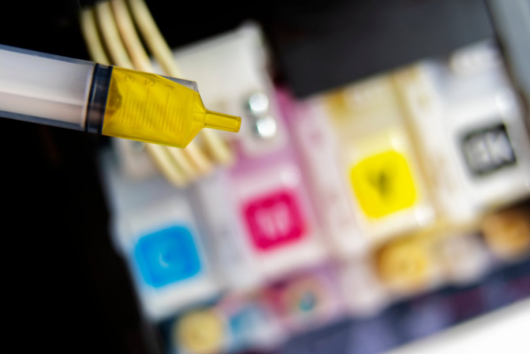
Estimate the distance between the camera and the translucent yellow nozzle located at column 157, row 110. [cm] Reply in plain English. Around 12.4 centimetres.
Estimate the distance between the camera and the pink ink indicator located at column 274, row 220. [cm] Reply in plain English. Around 17.7 centimetres.
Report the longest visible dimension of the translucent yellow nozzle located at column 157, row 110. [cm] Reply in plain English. Estimated 2.8 centimetres.
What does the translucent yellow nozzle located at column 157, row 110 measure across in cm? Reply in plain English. I'd put it at 1.4 centimetres.
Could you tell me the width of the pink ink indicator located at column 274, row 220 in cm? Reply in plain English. Just about 1.5 centimetres.
